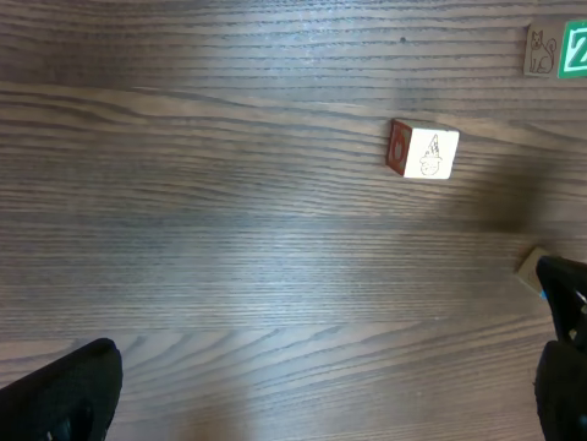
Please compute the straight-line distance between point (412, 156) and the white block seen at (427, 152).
0.9 cm.
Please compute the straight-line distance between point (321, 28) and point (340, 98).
4.0 cm.
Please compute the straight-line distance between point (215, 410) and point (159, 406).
4.3 cm.
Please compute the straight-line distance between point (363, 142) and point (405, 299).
13.2 cm.
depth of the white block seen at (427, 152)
22.6 cm.
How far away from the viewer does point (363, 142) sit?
24.9 cm.
